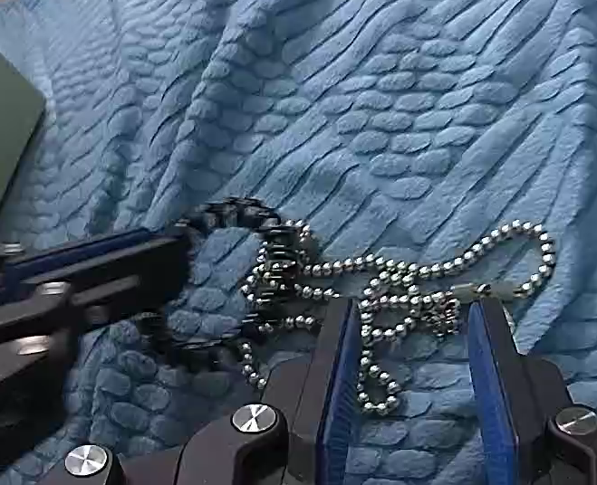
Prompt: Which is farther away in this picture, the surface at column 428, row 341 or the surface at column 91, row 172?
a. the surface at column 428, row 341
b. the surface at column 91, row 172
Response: b

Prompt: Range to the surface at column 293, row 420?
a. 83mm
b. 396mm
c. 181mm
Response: a

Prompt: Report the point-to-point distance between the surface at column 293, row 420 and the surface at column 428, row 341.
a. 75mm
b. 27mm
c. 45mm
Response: a

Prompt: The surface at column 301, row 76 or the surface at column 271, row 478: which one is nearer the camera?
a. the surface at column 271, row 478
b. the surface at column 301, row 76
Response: a

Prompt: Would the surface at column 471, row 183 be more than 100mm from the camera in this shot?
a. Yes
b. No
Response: a

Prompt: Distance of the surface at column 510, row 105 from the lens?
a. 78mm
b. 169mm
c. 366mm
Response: b

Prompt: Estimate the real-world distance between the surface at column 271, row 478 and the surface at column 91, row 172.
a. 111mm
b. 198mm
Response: b

